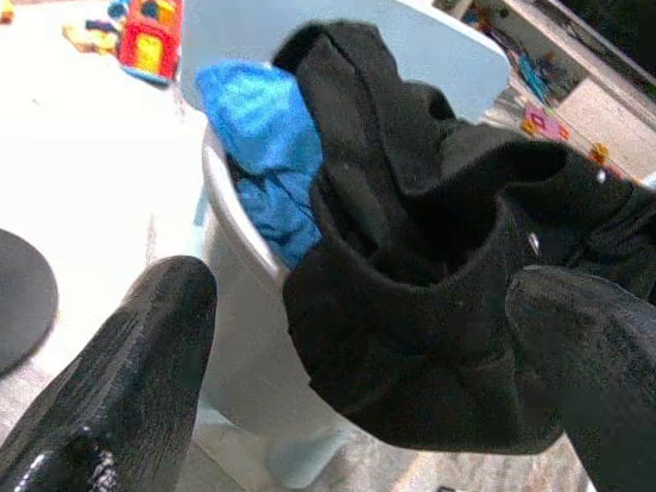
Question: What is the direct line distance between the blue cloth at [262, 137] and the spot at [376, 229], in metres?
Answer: around 0.119 m

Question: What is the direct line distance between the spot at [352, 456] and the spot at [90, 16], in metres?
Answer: around 1.274 m

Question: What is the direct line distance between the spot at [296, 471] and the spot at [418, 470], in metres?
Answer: around 0.284 m

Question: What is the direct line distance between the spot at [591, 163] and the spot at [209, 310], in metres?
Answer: around 0.190 m

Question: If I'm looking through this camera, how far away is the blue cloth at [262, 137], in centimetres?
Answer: around 32.9 cm

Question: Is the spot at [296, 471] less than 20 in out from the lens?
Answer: no

